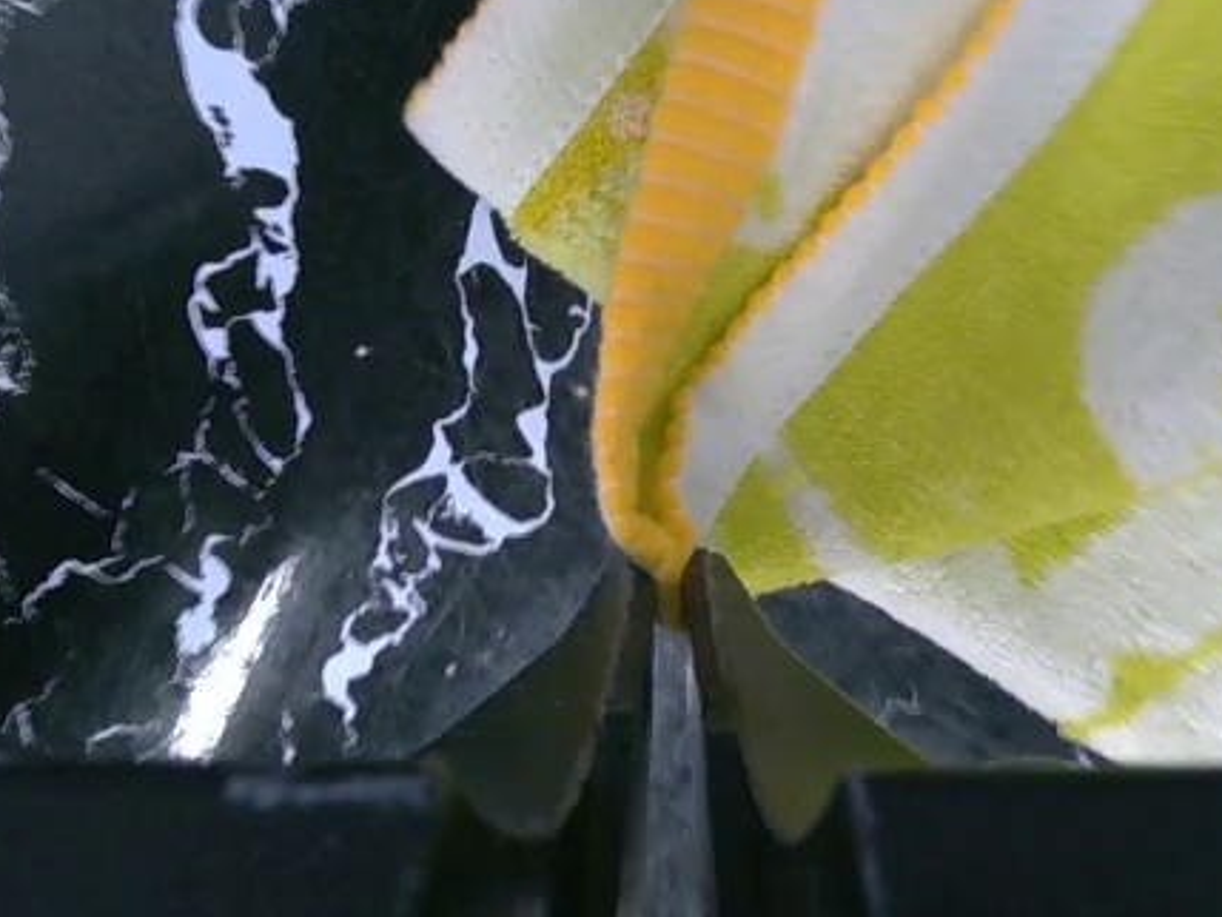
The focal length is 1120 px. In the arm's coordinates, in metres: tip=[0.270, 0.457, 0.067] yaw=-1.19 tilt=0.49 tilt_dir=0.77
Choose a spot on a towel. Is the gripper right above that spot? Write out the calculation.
Towel: pixel (1046, 135)
Going straight down, the gripper lands at: (724, 434)
Offset right in the picture ≈ 0.045 m
Offset up in the picture ≈ 0.055 m
Picture right, in the arm's axes = (cos(yaw), sin(yaw)) = (cos(-1.19), sin(-1.19)) = (0.372, -0.928)
Picture up, in the arm's axes = (-sin(yaw), cos(yaw)) = (0.928, 0.372)
Move = offset right × picture right + offset up × picture up = 0.045 × (0.372, -0.928) + 0.055 × (0.928, 0.372) = (0.068, -0.021) m
Target = tip + move = (0.270, 0.457) + (0.068, -0.021) = (0.338, 0.436) m
Distance to move = √(0.068² + (-0.021)²) = 0.071 m
Lined up (within 0.02 m)? 0.071 ≥ 0.02, so no
